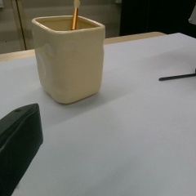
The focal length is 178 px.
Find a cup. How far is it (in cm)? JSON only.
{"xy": [68, 57], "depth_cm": 22.4}
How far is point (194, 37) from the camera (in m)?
1.167
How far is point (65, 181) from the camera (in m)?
0.176
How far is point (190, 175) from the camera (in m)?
0.192
